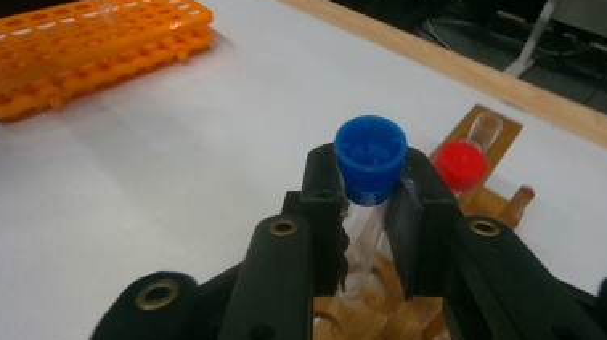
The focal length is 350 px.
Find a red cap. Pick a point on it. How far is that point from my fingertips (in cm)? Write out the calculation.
Where the fingertips would meet: pixel (356, 175), depth ≈ 11.2 cm
Red cap: pixel (460, 165), depth ≈ 14.4 cm
Forward = object depth − fingertip depth = 14.4 − 11.2 = 3.2 cm
Right of the fingertips ≈ 4.6 cm
Down from the fingertips ≈ -0.2 cm
Distance = √(forward² + right² + down²) = √(3.2² + 4.6² + (-0.2)²) = 5.6 cm
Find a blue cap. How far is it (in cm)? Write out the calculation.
Position in the image: (370, 141)
Opposite edges: (370, 116), (370, 204)
Apparent size = 204 − 116 = 88 px
True size ≈ 2.2 cm
Depth = focal length × true size ÷ apparent size = 350 × 2.2 ÷ 88 = 8.8 cm
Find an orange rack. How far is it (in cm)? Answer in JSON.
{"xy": [63, 55], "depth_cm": 33.4}
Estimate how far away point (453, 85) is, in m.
0.413
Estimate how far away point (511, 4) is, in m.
1.855
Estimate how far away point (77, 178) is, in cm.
29.2
